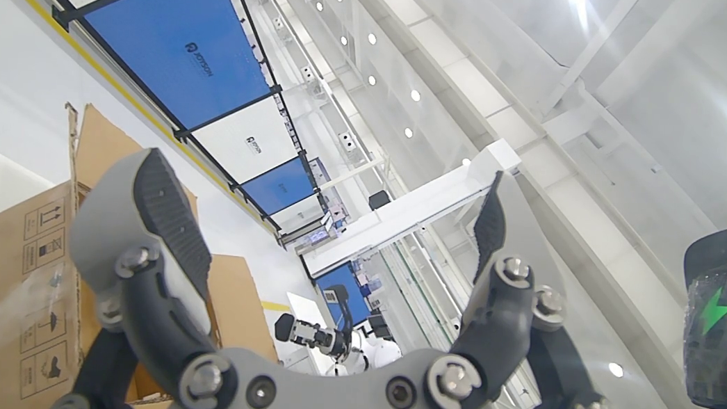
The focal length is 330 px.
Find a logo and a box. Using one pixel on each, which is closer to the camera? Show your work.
Logo: pixel (189, 47), depth ≈ 268.8 cm
Box: pixel (19, 325), depth ≈ 28.3 cm
Comparison: 28.3 < 268.8
Answer: box
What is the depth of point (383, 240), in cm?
775.5
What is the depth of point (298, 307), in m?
1.889
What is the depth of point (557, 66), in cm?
624.1
